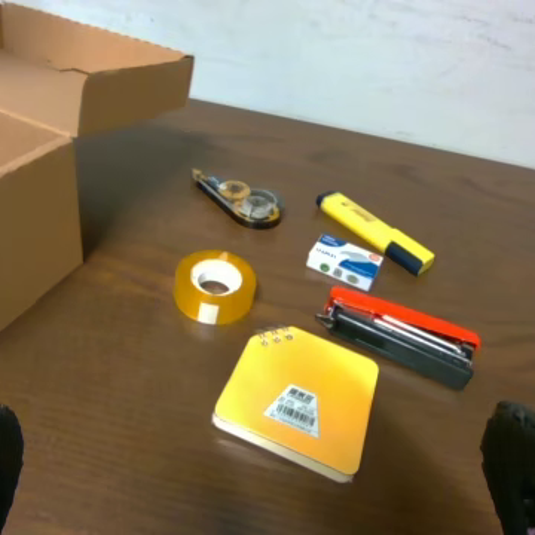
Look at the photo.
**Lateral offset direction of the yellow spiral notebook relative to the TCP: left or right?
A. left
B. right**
B.

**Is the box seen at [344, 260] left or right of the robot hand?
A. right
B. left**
A.

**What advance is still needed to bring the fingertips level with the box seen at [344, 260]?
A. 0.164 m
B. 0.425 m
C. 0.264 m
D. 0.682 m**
C.

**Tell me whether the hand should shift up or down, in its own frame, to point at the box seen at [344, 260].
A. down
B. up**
A.

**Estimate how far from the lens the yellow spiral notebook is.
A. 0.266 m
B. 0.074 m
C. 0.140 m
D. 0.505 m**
A.

